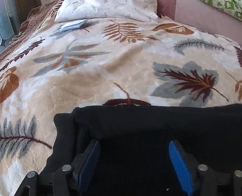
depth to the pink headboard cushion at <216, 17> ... 0.361 m
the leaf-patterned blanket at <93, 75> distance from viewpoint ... 0.197 m
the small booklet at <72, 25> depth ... 0.355 m
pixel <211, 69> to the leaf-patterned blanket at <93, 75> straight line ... 0.247 m
